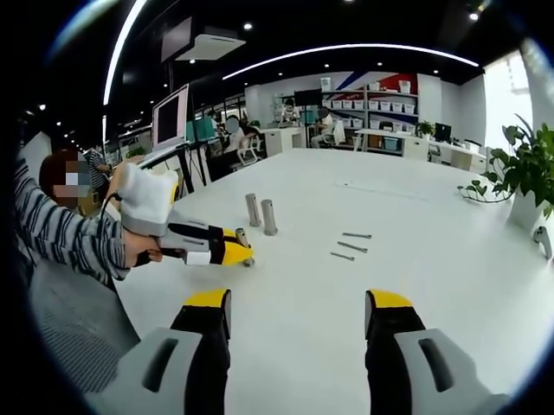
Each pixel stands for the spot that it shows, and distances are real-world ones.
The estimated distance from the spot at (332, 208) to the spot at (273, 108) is 601.1 cm.
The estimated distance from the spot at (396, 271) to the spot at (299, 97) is 418.0 cm.
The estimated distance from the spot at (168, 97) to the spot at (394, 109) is 509.5 cm.
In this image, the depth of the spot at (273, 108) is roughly 534.0 cm.
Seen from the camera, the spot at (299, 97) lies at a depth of 348.5 cm.
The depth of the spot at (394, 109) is 371.6 cm.
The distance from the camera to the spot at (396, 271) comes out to 22.0 cm.
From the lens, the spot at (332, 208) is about 40.3 cm away.
